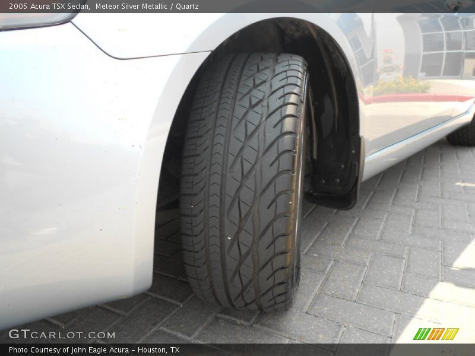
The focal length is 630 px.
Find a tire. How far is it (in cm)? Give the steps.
Location: (244, 181)
Opposite edges: (237, 308), (253, 53)
Apparent span = sqrt((253 - 237)^2 + (308 - 53)^2) = 256 px
Actual span ≈ 59.0 cm
Depth = focal length * actual span / apparent span = 630 * 59.0 / 256 = 145.2 cm
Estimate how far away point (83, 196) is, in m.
1.240
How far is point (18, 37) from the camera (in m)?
1.178
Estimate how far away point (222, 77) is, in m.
1.498
